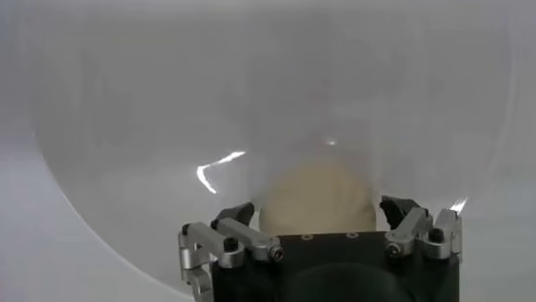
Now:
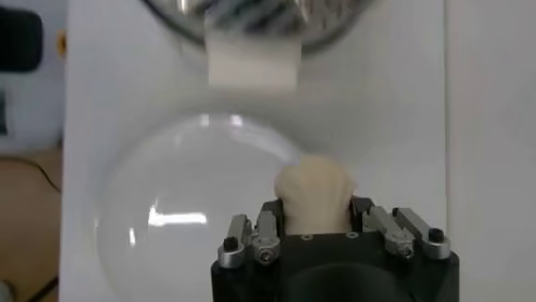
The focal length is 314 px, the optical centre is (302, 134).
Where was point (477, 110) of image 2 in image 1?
out of view
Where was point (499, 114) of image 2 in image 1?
out of view
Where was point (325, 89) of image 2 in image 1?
out of view
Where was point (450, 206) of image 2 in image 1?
out of view
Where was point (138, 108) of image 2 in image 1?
out of view
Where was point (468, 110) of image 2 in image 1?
out of view
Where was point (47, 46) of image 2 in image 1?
out of view
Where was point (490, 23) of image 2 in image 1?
out of view
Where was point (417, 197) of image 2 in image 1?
out of view
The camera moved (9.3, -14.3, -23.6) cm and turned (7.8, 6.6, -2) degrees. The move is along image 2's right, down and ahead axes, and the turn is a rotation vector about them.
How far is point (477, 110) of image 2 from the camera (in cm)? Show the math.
Match in image 1: out of view, so can't triangulate
Estimated depth ≈ 57.7 cm
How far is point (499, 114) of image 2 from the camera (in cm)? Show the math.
Match in image 1: out of view, so can't triangulate
Estimated depth ≈ 58.8 cm
